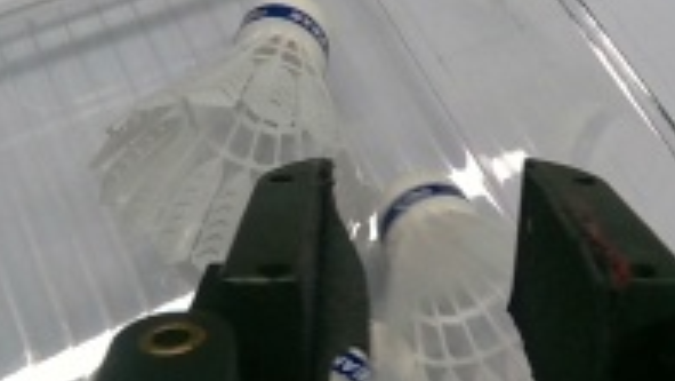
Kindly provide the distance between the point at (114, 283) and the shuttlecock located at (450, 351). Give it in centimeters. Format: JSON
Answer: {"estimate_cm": 9.1}
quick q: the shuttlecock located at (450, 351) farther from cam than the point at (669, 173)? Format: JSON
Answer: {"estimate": false}
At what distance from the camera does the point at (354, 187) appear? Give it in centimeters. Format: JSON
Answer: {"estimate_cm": 21.2}
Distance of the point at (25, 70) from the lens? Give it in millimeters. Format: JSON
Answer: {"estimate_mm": 233}
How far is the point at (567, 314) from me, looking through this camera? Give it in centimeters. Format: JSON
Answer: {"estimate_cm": 9.1}
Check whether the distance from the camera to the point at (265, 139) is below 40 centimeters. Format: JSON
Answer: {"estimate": true}
